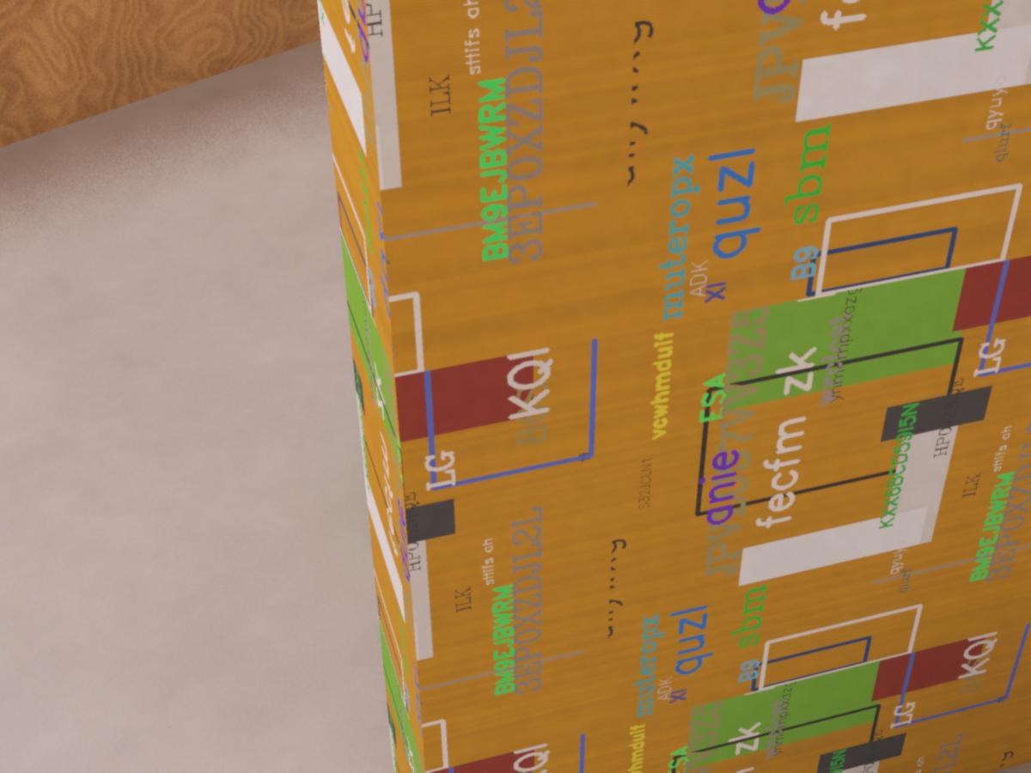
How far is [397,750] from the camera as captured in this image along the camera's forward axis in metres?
0.461

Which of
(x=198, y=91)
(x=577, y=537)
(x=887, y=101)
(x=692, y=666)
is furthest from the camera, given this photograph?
(x=198, y=91)

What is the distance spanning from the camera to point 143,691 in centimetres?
51.0

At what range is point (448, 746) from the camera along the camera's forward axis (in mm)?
393

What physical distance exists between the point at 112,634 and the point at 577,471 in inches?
9.81

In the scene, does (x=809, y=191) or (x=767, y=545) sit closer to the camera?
(x=809, y=191)

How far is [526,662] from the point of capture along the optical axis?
381mm

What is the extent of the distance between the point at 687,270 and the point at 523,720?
0.139 meters

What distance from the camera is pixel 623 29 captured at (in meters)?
0.277

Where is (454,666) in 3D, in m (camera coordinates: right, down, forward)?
(-0.015, 0.068, 0.374)

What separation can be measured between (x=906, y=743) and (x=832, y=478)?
0.412 ft

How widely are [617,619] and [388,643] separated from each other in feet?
0.251

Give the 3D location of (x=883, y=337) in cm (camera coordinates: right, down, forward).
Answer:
(8.3, -1.1, 34.6)

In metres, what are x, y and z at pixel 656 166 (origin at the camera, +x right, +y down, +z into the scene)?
(0.028, -0.043, 0.298)

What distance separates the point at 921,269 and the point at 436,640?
0.464 feet

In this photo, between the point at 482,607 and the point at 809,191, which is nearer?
the point at 809,191

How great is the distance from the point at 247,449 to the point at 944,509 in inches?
11.87

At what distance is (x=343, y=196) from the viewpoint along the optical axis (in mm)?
337

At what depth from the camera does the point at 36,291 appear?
684mm

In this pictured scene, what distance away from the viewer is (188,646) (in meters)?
0.525

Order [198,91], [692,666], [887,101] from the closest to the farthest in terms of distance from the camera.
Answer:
[887,101] < [692,666] < [198,91]

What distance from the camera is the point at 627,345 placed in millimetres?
325
